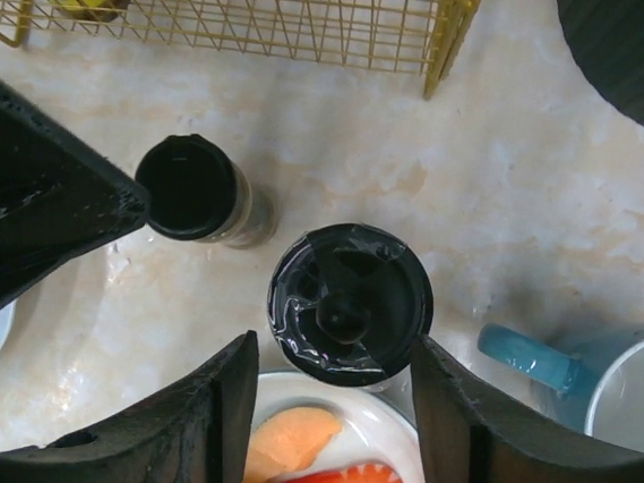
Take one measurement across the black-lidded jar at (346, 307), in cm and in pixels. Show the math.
True size ≈ 6.0 cm
Opposite edges: (307, 373), (390, 235)
Size in pixels = √((390 − 307)² + (373 − 235)²) = 161 px
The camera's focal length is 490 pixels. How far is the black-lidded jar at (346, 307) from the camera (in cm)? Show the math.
Distance = focal length × true size / size in pixels = 490 × 6.0 / 161 = 18.3 cm
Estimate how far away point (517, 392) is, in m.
0.29
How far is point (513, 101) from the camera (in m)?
0.29
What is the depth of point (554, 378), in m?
0.20
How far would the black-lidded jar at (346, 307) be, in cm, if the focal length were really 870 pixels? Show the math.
Distance = focal length × true size / size in pixels = 870 × 6.0 / 161 = 32.4 cm
